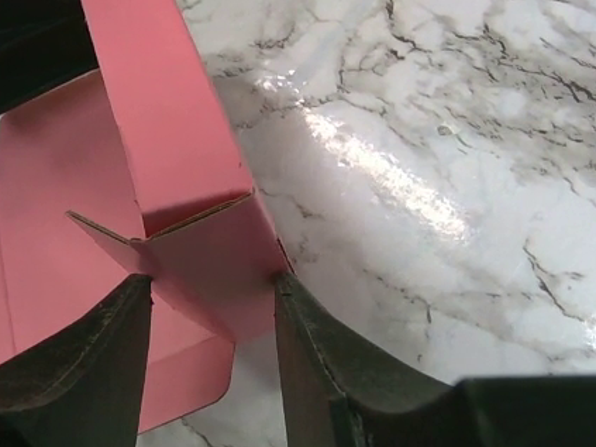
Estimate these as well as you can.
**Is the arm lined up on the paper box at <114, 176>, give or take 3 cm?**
No

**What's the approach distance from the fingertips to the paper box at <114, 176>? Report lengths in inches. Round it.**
3 in

